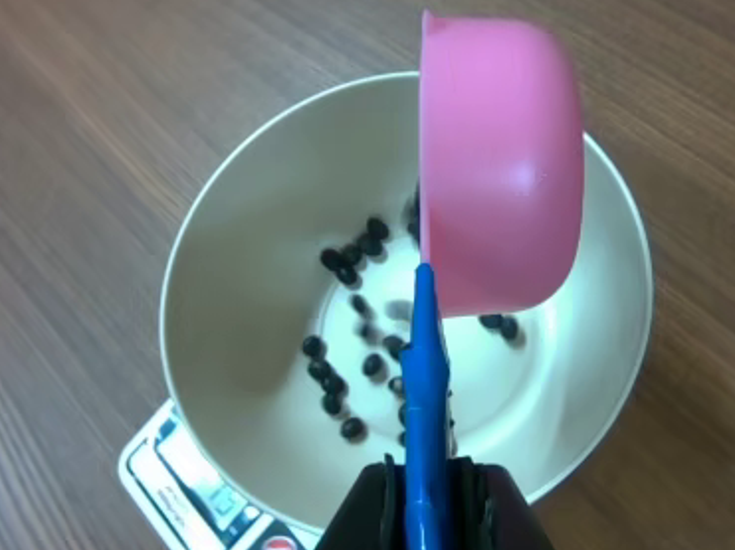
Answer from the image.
Which is at a greater distance from the camera, point column 86, row 465 or point column 205, row 295? Answer: point column 86, row 465
Estimate the real-world distance between point column 205, row 295 and point column 224, row 18. Give it in cm. Number only. Answer: 25
How far away from the viewer does point column 201, row 70 sit (cm)? Number only. Answer: 42
Work out how far point column 383, row 200 is from point column 496, row 279. Give it in cm. Number only. Answer: 16
